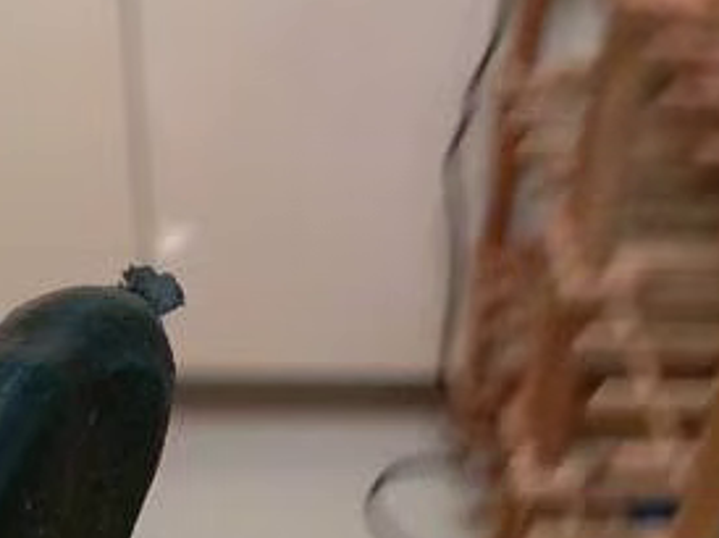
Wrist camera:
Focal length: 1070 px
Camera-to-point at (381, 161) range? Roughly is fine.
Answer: Close to 89 centimeters.
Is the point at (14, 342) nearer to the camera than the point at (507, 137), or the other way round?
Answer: I'd say the point at (14, 342).
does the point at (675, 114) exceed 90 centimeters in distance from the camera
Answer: No.
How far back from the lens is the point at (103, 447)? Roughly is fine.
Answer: The point at (103, 447) sits about 8 centimeters away.
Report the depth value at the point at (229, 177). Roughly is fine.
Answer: It's about 90 centimeters away.
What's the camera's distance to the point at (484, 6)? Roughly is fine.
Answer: It's 81 centimeters away.
